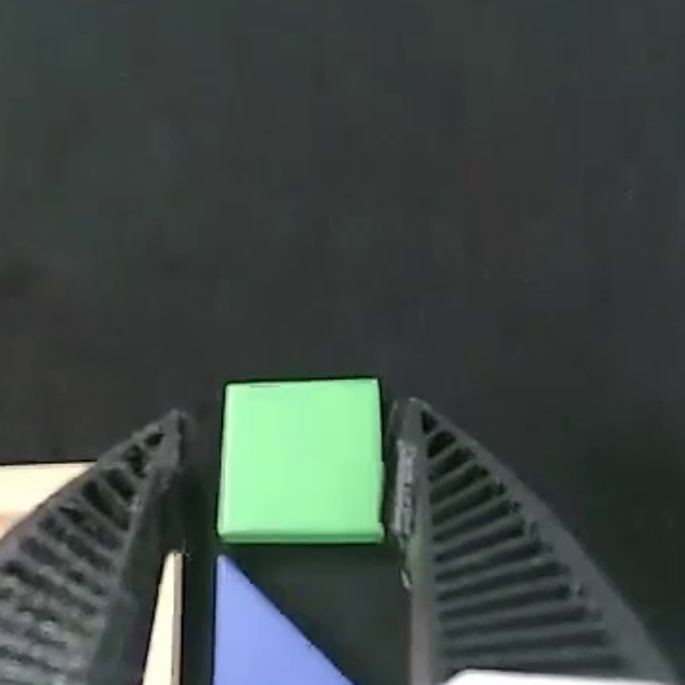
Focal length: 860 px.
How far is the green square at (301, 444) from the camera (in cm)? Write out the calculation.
Physical size ≈ 3.6 cm
Opposite edges: (301, 380), (301, 542)
Size in the image = 542 − 380 = 162 px
Depth = focal length × physical size / size in the image = 860 × 3.6 / 162 = 19.1 cm
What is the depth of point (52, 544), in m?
0.103
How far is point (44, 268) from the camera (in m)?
0.230
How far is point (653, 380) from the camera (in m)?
0.203
